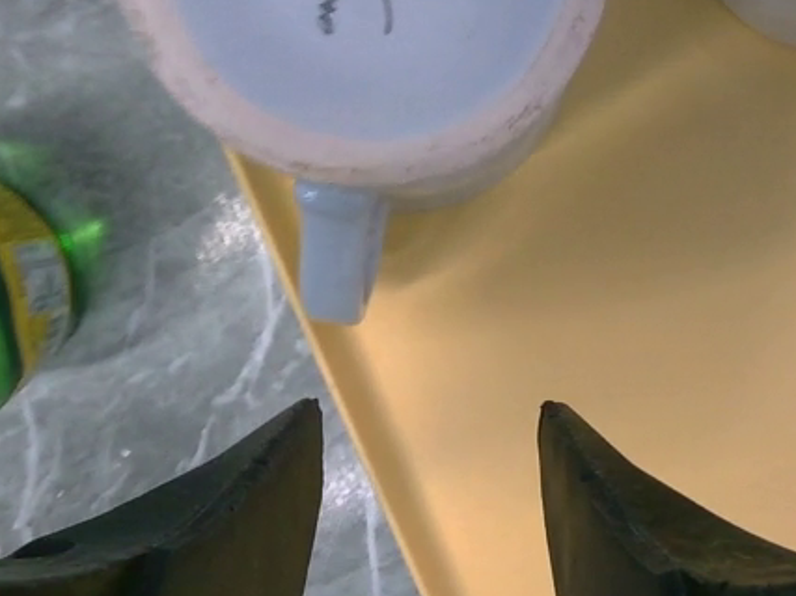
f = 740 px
What direction should the gripper shift laterally to get farther from the yellow tray at <763, 250>? Left.
Which direction in the image, down or up, should the yellow tray at <763, 250> be moved toward the mug at <381, 43>? Up.
For the yellow tray at <763, 250> to end up at the mug at <381, 43>, does it shift right or left? Left.
